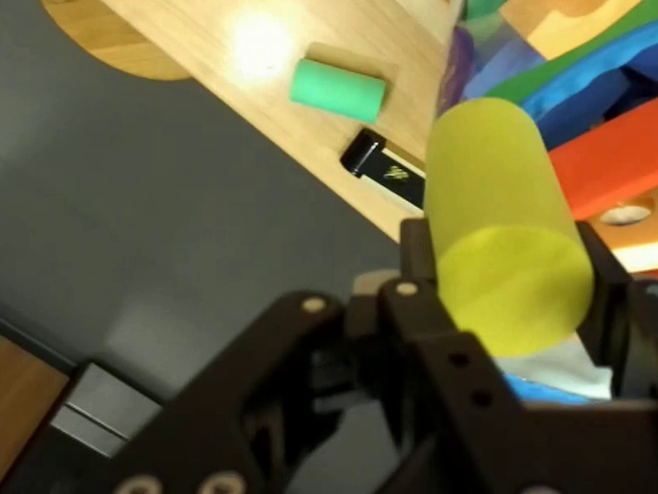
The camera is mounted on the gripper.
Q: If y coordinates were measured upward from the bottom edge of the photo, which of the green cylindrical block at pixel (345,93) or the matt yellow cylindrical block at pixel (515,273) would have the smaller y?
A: the matt yellow cylindrical block
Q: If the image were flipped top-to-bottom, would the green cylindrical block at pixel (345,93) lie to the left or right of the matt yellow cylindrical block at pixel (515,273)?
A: left
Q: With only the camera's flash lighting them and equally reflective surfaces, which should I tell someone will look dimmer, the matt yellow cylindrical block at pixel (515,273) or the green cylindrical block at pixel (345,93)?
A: the green cylindrical block
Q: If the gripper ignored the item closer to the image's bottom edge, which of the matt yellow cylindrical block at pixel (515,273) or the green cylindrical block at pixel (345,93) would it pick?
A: the green cylindrical block
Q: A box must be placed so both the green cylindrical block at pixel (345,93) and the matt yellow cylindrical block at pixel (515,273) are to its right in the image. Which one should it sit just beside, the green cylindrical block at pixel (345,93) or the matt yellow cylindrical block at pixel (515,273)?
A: the green cylindrical block
